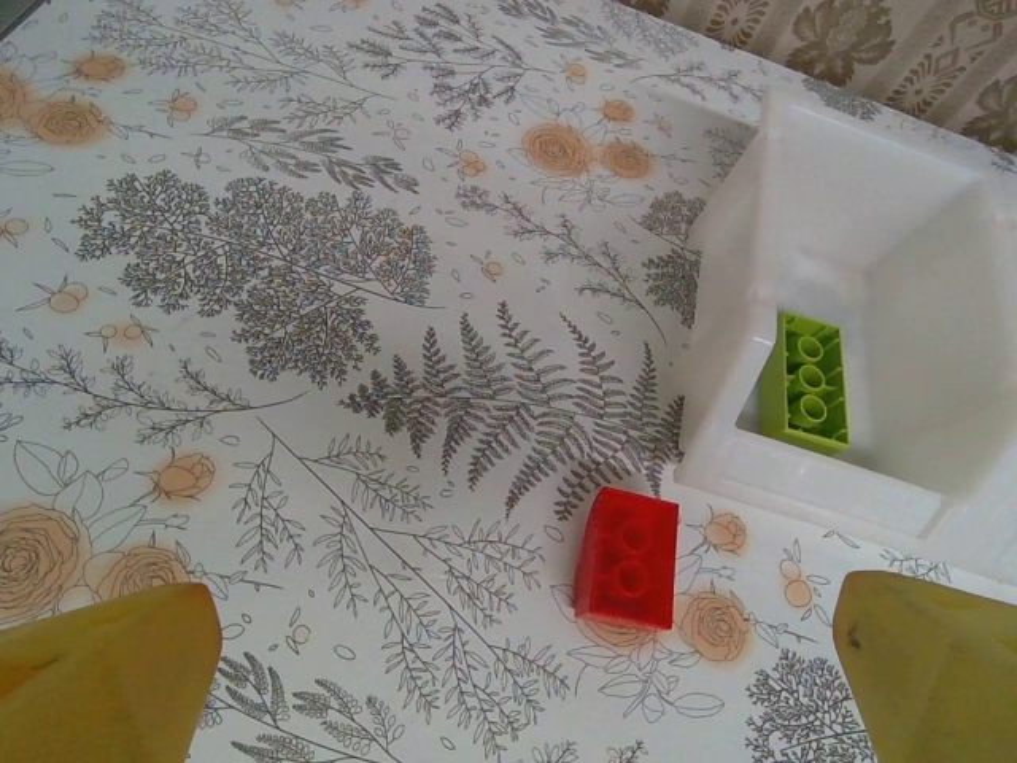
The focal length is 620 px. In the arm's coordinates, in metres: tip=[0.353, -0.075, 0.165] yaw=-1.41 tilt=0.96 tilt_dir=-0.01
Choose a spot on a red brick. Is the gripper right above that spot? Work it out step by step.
Red brick: at (623, 557)
Where the gripper would land: (425, 669)
Error right in the picture ≈ 0.070 m
Error up in the picture ≈ 0.038 m
Picture right, in the arm's axes = (cos(yaw), sin(yaw)) = (cos(-1.41), sin(-1.41)) = (0.160, -0.987)
Picture up, in the arm's axes = (-sin(yaw), cos(yaw)) = (0.987, 0.160)
Move = error right × picture right + error up × picture up = 0.070 × (0.160, -0.987) + 0.038 × (0.987, 0.160) = (0.049, -0.063) m
Target = tip + move = (0.353, -0.075) + (0.049, -0.063) = (0.402, -0.138) m
Distance to move = √(0.049² + (-0.063)²) = 0.080 m
Lined up (within 0.02 m)? 0.080 ≥ 0.02, so no
